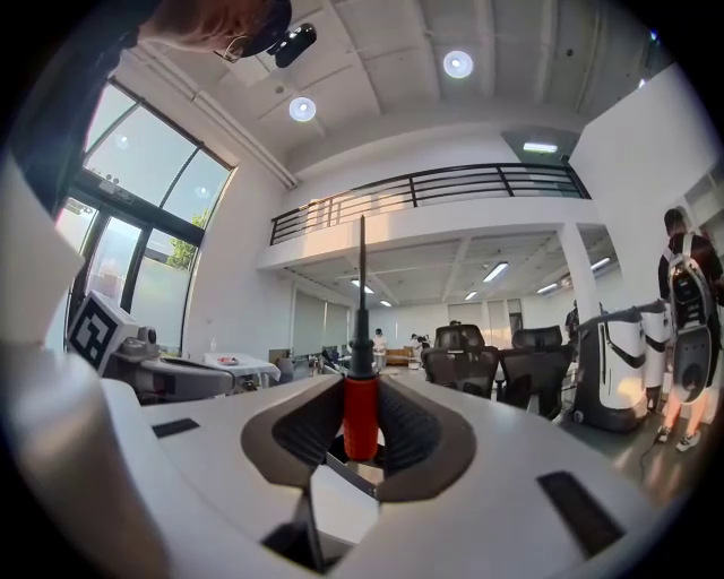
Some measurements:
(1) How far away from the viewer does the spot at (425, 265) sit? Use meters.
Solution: Depth: 3.42 m.
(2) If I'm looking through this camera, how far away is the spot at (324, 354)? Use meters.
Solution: Approximately 5.36 m.
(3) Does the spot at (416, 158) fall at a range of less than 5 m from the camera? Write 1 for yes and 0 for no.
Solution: 1
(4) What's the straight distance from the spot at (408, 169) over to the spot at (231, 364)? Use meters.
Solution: Around 4.02 m, point to point.
